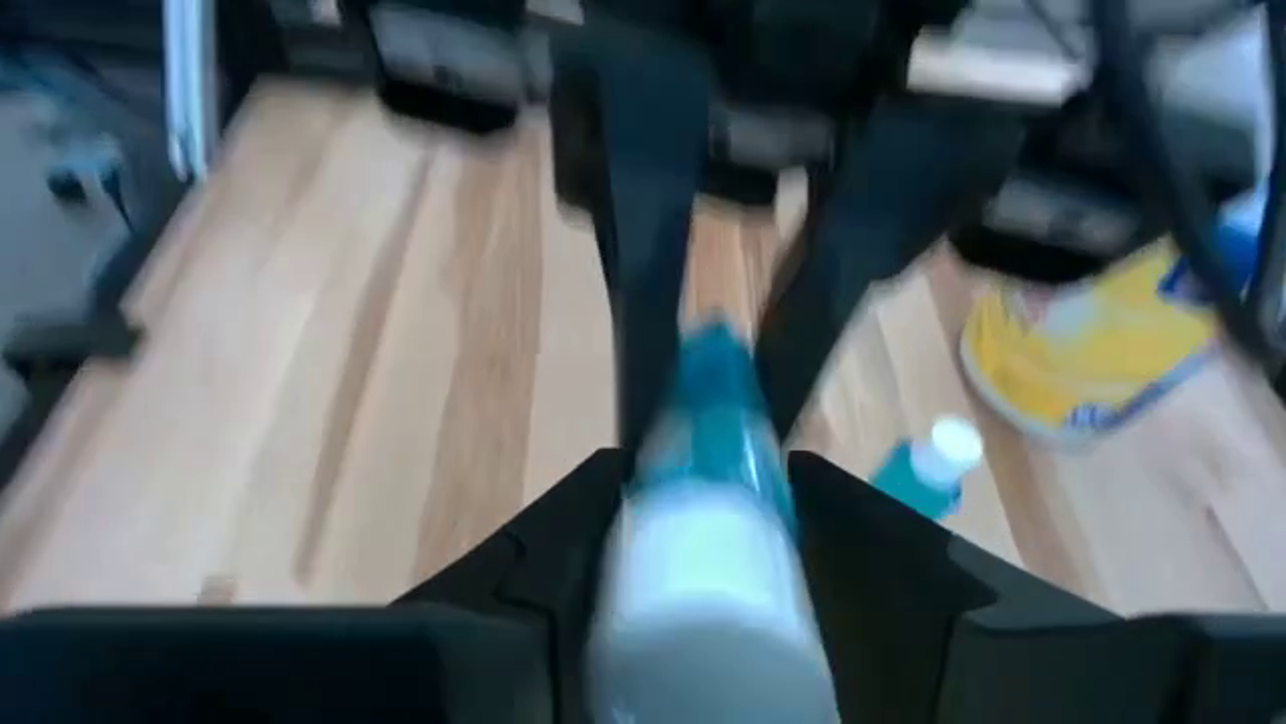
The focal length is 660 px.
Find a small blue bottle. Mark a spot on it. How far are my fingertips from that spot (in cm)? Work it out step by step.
Where the fingertips would meet: at (707, 475), depth ≈ 10.9 cm
Small blue bottle: at (927, 465), depth ≈ 27.9 cm
Ahead = object depth - fingertip depth = 27.9 - 10.9 = 17.0 cm
Right of the fingertips ≈ 11.1 cm
Down from the fingertips ≈ 2.5 cm
Distance = √(ahead² + right² + down²) = √(17.0² + 11.1² + 2.5²) = 20.5 cm
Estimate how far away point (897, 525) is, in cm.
7.6
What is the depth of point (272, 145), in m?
0.46
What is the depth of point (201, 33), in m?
0.43
